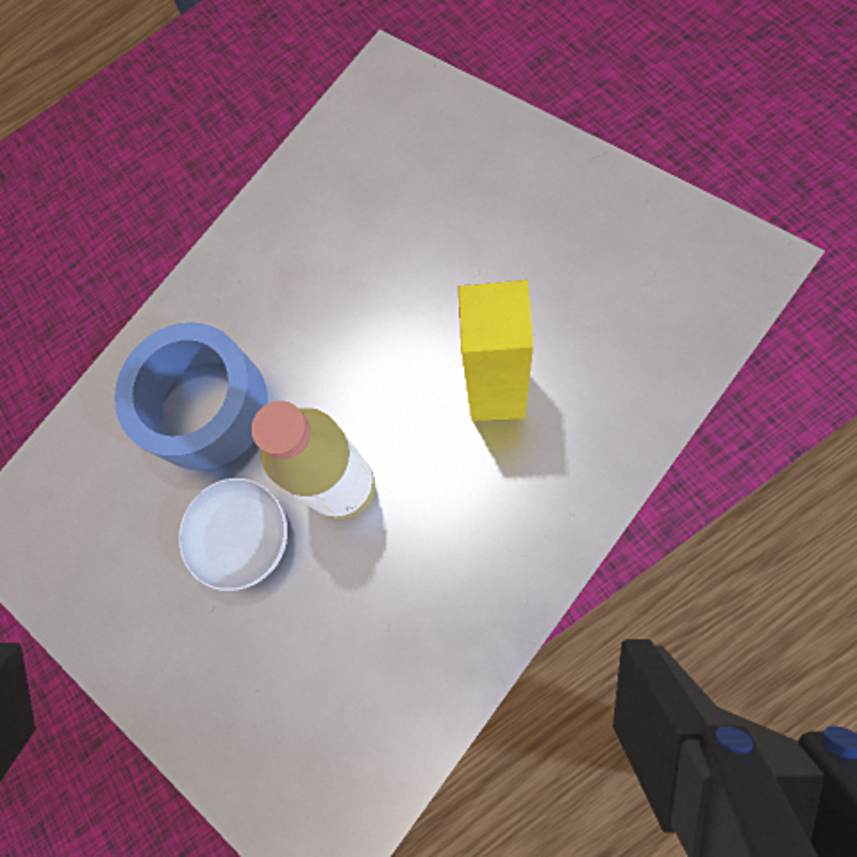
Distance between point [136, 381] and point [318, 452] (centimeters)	20.4
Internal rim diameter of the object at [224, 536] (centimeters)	7.9
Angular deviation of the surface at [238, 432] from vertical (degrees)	1
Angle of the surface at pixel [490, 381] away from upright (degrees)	0
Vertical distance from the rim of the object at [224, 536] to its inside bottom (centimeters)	1.8
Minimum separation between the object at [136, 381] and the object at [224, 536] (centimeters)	2.0
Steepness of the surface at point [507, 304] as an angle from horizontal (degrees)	0
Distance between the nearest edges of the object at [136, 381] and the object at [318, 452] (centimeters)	5.4
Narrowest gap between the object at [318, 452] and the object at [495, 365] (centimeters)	8.2
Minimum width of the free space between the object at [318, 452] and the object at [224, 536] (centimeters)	1.7
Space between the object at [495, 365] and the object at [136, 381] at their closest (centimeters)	16.0
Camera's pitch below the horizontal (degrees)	73
